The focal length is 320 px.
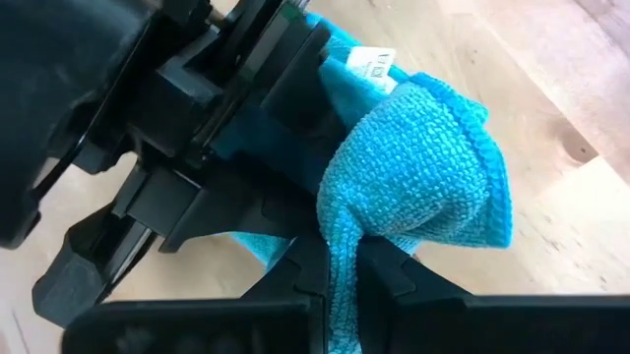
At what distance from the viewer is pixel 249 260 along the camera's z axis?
15.6cm

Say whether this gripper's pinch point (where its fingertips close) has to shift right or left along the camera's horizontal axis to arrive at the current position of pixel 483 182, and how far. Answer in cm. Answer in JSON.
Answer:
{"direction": "right", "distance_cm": 3.3}

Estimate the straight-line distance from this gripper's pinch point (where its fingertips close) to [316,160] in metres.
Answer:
0.026

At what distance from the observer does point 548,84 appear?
13.4 cm

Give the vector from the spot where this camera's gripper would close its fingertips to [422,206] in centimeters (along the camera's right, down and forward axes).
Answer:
(1.8, -1.1, -2.7)

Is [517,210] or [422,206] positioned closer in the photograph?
[422,206]

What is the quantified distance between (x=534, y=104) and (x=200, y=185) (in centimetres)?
13.8

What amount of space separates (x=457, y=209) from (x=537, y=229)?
7.3 centimetres

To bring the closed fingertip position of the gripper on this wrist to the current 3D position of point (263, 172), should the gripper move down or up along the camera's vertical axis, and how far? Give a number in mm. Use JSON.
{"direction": "up", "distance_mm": 20}

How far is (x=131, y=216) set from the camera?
0.104 meters

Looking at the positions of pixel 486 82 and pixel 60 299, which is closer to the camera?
pixel 60 299

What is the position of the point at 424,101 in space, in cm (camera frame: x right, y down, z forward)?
(2.9, -2.0, 8.4)

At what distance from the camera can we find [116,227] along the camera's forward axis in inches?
4.32

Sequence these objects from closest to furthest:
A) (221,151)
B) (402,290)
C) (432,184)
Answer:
(402,290) → (432,184) → (221,151)

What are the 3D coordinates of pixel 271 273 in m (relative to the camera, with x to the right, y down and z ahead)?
(-0.009, 0.020, 0.067)

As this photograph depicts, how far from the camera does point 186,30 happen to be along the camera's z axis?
8.8 cm

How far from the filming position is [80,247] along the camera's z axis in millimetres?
106

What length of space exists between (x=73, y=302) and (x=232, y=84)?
3.56 inches

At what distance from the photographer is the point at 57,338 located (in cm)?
17.6

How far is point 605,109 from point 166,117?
0.540 ft

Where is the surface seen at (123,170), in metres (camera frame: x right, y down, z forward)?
(-0.105, -0.003, 0.175)

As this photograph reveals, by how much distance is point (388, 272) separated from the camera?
0.067 metres

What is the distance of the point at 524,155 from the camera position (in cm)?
13.4

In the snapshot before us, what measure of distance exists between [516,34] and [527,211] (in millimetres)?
77

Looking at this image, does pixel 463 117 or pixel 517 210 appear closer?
pixel 463 117

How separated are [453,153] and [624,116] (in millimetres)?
104

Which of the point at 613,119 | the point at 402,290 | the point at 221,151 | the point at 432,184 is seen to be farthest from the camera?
the point at 613,119
